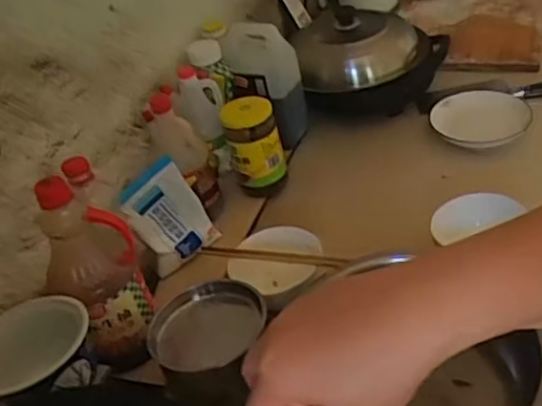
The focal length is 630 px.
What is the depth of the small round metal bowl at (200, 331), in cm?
73.3
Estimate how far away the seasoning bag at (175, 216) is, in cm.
91.6
